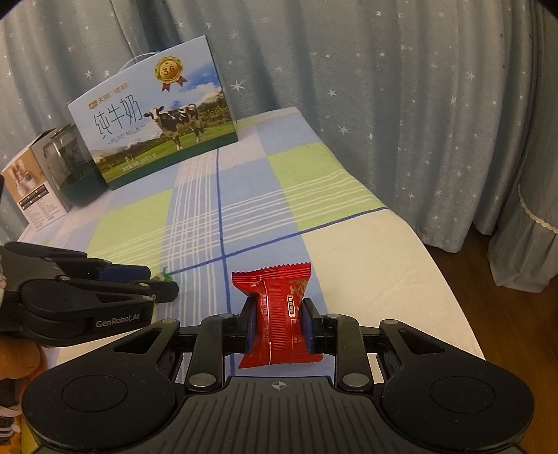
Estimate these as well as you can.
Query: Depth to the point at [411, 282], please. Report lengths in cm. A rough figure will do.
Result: About 18 centimetres.
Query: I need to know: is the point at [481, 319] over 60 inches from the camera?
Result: No.
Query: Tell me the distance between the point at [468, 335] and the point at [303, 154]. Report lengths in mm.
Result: 301 millimetres or so.
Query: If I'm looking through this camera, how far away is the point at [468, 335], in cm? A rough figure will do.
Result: The depth is 14 centimetres.
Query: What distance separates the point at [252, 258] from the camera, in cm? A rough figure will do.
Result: Depth: 24 centimetres.
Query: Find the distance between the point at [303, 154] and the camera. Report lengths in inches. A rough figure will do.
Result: Around 14 inches.
